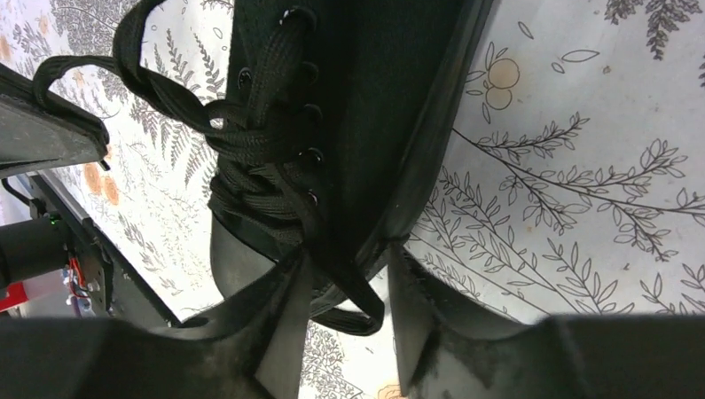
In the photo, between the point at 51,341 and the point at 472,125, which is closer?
the point at 51,341

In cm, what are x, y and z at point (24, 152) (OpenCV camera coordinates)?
(-13.7, -1.9, 15.8)

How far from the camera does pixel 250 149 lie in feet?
0.398

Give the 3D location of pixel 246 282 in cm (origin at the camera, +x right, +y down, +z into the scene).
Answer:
(-4.7, 3.7, 17.1)

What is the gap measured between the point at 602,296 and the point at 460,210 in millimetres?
54

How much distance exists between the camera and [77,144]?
161mm

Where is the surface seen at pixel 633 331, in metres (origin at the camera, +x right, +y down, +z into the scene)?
(0.025, 0.012, 0.033)

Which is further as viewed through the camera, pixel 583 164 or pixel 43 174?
pixel 43 174

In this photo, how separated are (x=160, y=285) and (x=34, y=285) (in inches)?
19.40

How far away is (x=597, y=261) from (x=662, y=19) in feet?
0.233

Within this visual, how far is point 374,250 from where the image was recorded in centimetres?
14.6

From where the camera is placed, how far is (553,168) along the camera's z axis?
12.5cm

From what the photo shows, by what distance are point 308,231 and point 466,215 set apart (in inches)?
2.37

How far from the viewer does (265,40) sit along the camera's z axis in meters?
0.120

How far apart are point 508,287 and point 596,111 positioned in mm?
68

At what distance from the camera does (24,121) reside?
150mm

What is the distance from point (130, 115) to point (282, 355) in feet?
0.894

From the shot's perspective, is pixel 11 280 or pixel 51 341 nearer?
pixel 51 341

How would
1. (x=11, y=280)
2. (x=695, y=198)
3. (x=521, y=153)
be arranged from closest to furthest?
1. (x=695, y=198)
2. (x=521, y=153)
3. (x=11, y=280)

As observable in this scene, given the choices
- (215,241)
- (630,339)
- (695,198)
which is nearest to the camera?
(630,339)

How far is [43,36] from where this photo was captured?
35.8cm

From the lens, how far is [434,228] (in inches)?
6.13

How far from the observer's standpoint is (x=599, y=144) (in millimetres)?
115
